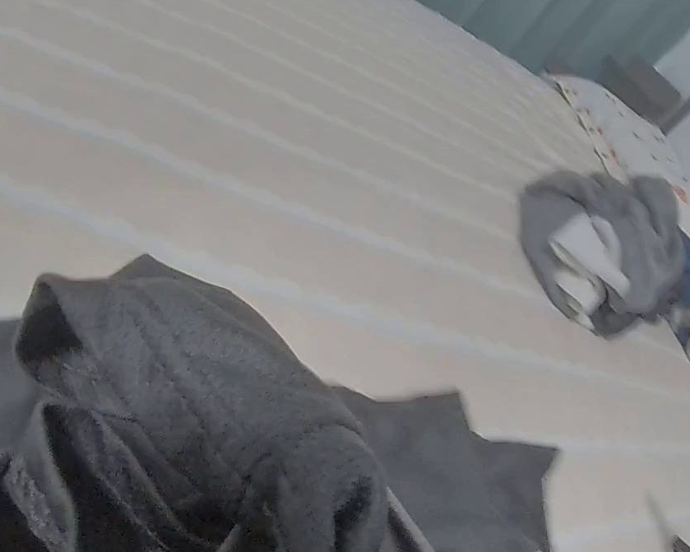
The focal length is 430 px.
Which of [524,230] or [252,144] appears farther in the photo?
[524,230]

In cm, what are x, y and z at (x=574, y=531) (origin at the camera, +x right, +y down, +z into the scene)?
(17.9, 19.8, 28.1)

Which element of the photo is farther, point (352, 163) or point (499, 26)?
point (499, 26)

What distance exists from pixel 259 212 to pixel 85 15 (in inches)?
11.47

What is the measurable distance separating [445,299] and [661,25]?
67.33 inches

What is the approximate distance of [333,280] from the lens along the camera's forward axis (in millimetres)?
306

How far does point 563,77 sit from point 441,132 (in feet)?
3.01

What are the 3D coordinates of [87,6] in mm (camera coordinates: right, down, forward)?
(-266, -280, 350)

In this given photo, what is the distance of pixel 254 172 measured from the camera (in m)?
0.33

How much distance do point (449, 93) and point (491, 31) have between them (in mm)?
986

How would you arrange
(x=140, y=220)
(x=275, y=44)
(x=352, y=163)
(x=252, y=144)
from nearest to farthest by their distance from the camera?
(x=140, y=220)
(x=252, y=144)
(x=352, y=163)
(x=275, y=44)

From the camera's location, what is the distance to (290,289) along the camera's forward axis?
0.925ft

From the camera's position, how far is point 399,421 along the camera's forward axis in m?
0.25

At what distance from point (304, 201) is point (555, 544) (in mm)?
325

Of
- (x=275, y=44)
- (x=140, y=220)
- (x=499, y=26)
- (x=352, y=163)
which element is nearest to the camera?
(x=140, y=220)

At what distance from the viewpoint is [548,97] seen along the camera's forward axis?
102.9 centimetres

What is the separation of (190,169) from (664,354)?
25.46 inches

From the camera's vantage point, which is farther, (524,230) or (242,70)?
(524,230)

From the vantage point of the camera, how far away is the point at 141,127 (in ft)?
0.97

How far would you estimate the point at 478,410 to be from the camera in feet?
0.99

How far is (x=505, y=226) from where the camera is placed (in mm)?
477

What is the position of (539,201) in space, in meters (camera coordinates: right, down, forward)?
(0.240, -0.089, 0.495)

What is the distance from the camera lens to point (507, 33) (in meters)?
1.36
